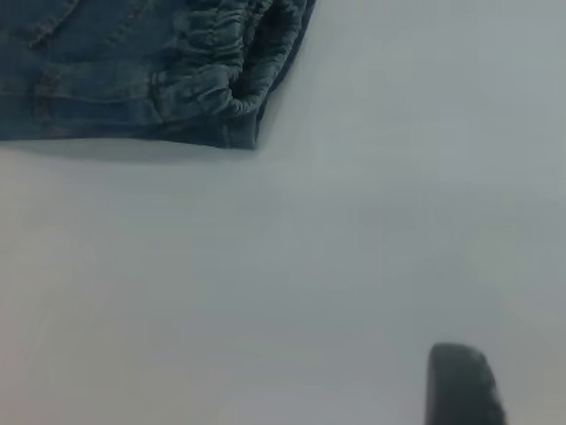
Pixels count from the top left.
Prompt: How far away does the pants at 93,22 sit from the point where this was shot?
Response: The depth is 55 cm.

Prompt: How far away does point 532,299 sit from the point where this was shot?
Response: The depth is 42 cm.

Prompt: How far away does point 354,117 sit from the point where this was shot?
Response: The depth is 50 cm.

